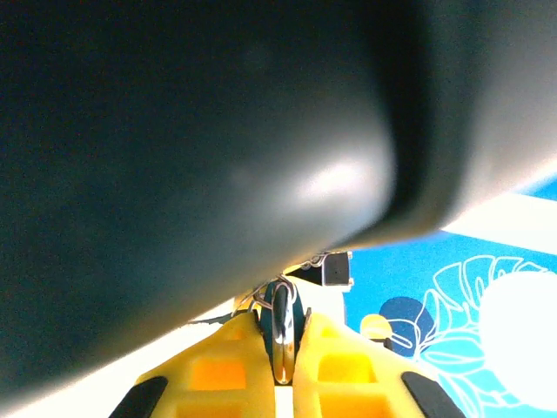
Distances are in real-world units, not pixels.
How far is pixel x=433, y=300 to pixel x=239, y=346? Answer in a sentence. The straight-line distance between pixel x=433, y=300 and pixel x=239, y=346 is 68.1 cm.
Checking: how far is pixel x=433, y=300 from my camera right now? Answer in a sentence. Pixel x=433, y=300 sits 66.2 cm from the camera.
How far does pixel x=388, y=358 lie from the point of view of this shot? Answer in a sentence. In this image, the depth of pixel x=388, y=358 is roughly 6.8 cm.
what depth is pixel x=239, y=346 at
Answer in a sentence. As far as I can tell, pixel x=239, y=346 is 7.5 cm from the camera.
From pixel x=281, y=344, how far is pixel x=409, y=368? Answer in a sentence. distance from pixel x=281, y=344 to pixel x=409, y=368 is roughly 2.6 cm
